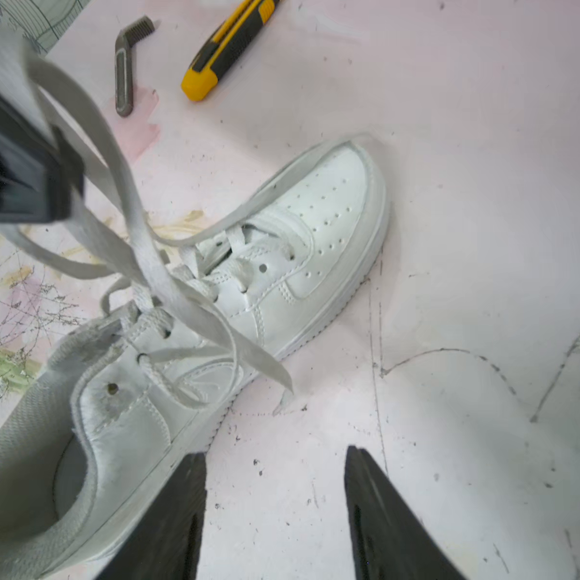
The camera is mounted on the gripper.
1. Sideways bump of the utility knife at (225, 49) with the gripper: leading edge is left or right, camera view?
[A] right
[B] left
[B]
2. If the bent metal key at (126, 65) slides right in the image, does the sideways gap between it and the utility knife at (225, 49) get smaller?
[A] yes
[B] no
[A]
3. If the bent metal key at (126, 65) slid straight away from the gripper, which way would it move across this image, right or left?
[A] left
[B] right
[A]
